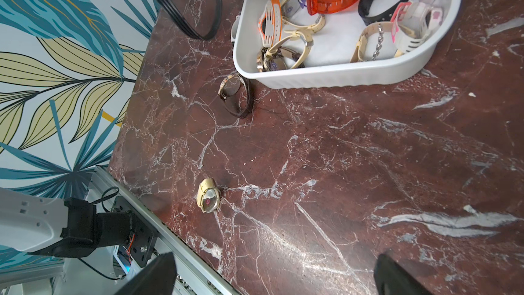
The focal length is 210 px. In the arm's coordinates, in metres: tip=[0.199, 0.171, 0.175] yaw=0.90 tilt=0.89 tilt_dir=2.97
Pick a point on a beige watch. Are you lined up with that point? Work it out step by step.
Beige watch: pixel (370, 30)
Spot straight below the gripper: (347, 234)
Offset right in the image ≈ 0.053 m
Offset up in the image ≈ 0.217 m
Image right, in the arm's axes = (cos(yaw), sin(yaw)) = (cos(0.90), sin(0.90)) = (0.622, 0.783)
Image up, in the arm's axes = (-sin(yaw), cos(yaw)) = (-0.783, 0.622)
Move = offset right × image right + offset up × image up = 0.053 × (0.622, 0.783) + 0.217 × (-0.783, 0.622) = (-0.137, 0.176) m
Goal = tip + move = (0.199, 0.171) + (-0.137, 0.176) = (0.062, 0.347) m
Length of the move = √((-0.137)² + 0.176²) = 0.223 m
Lined up (within 0.02 m)? 0.223 ≥ 0.02, so no
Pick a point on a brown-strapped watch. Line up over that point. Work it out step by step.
Brown-strapped watch: pixel (234, 99)
Spot straight below the gripper: (347, 234)
Offset right in the image ≈ -0.176 m
Offset up in the image ≈ 0.204 m
Image right, in the arm's axes = (cos(yaw), sin(yaw)) = (cos(0.90), sin(0.90)) = (0.622, 0.783)
Image up, in the arm's axes = (-sin(yaw), cos(yaw)) = (-0.783, 0.622)
Move = offset right × image right + offset up × image up = -0.176 × (0.622, 0.783) + 0.204 × (-0.783, 0.622) = (-0.269, -0.011) m
Goal = tip + move = (0.199, 0.171) + (-0.269, -0.011) = (-0.070, 0.160) m
Length of the move = √((-0.269)² + (-0.011)²) = 0.269 m
Lined up before moving (within 0.02 m)? 0.269 ≥ 0.02, so no
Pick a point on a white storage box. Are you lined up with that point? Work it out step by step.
White storage box: pixel (329, 71)
Spot straight below the gripper: (347, 234)
Offset right in the image ≈ 0.013 m, ignoring height (the point only appears left of the landing spot because of the viewpoint)
Offset up in the image ≈ 0.148 m
Image right, in the arm's axes = (cos(yaw), sin(yaw)) = (cos(0.90), sin(0.90)) = (0.622, 0.783)
Image up, in the arm's axes = (-sin(yaw), cos(yaw)) = (-0.783, 0.622)
Move = offset right × image right + offset up × image up = 0.013 × (0.622, 0.783) + 0.148 × (-0.783, 0.622) = (-0.108, 0.102) m
Goal = tip + move = (0.199, 0.171) + (-0.108, 0.102) = (0.091, 0.273) m
Length of the move = √((-0.108)² + 0.102²) = 0.149 m
Lined up (within 0.02 m)? 0.149 ≥ 0.02, so no
